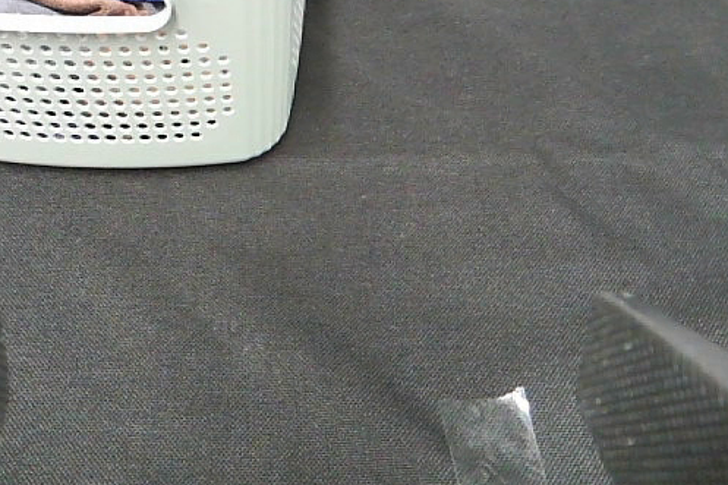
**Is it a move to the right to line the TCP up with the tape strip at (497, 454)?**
yes

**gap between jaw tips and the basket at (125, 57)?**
about 29.2cm

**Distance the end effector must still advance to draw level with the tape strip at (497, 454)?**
about 17.6cm

